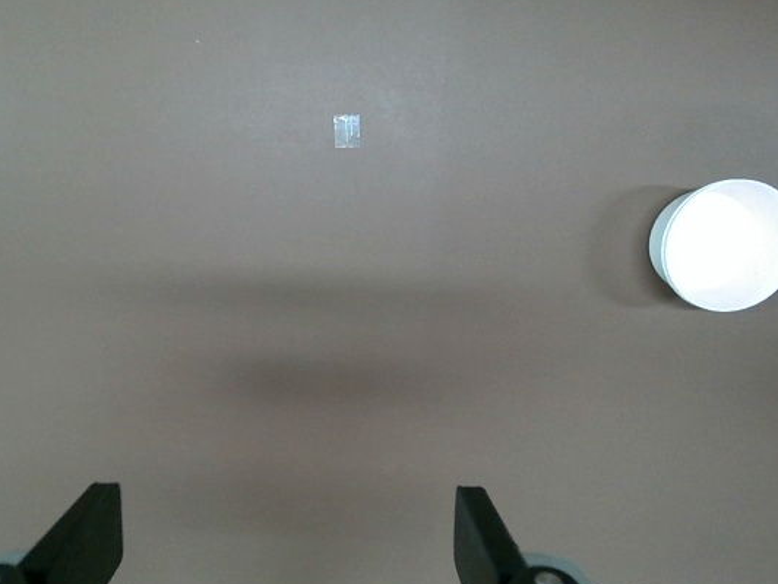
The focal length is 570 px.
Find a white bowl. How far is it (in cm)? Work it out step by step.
Location: (720, 240)
Edges: (719, 182), (719, 311)
Apparent size = 311 - 182 = 129 px
True size ~ 11.9 cm
Depth = focal length * true size / apparent size = 570 * 11.9 / 129 = 52.6 cm
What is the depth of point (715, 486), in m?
0.589
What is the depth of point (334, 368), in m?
0.573
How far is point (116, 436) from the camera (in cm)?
59.2
